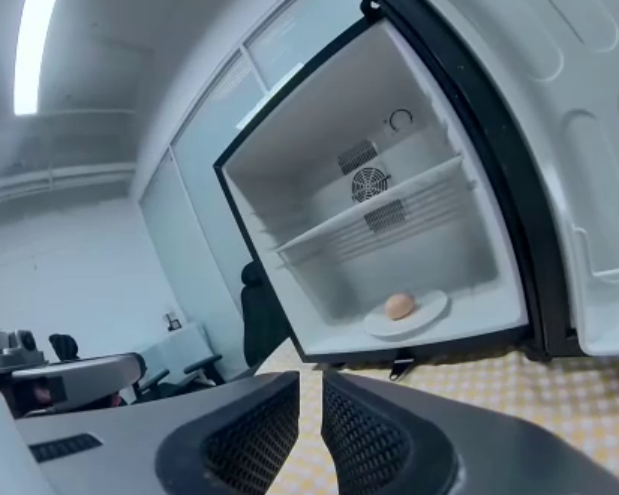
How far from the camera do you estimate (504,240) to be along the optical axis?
210 millimetres

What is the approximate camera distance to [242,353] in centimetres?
191.2

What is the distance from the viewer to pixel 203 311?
211.9 centimetres

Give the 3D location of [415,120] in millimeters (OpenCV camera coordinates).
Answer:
(211, -254, 402)

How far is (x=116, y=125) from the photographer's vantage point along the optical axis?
7.198 ft

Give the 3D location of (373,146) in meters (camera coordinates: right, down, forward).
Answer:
(0.139, -0.220, 0.464)

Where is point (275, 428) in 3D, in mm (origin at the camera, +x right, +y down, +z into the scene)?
(-15, 77, 80)

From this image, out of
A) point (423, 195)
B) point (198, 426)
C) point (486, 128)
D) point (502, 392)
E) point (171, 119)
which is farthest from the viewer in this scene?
point (171, 119)

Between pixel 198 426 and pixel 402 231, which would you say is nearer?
pixel 198 426

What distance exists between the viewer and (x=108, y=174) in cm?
212.5

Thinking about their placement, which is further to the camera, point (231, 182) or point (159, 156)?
point (159, 156)

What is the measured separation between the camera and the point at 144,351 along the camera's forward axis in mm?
1754

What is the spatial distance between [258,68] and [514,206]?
1557 millimetres

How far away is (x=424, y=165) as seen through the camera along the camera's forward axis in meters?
0.415

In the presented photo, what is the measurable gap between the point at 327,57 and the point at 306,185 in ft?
1.078

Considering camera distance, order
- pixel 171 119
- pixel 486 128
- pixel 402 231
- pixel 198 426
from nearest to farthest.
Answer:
pixel 198 426, pixel 486 128, pixel 402 231, pixel 171 119

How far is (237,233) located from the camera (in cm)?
156.0

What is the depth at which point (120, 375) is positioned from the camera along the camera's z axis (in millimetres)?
130

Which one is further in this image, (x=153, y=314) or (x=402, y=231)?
(x=153, y=314)

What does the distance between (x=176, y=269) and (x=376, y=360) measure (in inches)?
95.83

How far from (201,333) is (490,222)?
2.602 m

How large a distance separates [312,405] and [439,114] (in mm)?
462

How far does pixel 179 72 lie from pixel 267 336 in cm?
226.5
